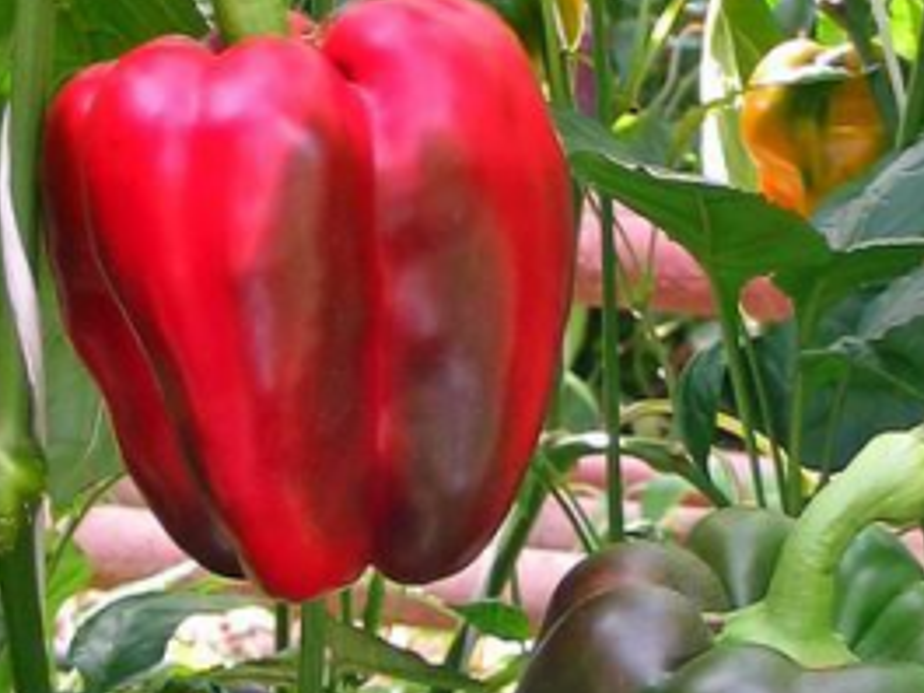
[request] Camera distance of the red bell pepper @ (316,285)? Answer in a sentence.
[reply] The depth is 645 millimeters.
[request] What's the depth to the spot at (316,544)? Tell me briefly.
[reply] Close to 667 millimeters.
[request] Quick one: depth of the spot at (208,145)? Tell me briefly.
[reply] About 631 millimeters.
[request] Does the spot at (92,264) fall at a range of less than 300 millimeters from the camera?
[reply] Nope.
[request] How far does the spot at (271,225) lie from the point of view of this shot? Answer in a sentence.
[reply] That's 637 millimeters.
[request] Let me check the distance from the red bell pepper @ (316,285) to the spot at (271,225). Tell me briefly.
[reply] Somewhere around 14 millimeters.
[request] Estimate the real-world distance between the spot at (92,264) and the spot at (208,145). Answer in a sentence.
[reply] My estimate is 38 millimeters.
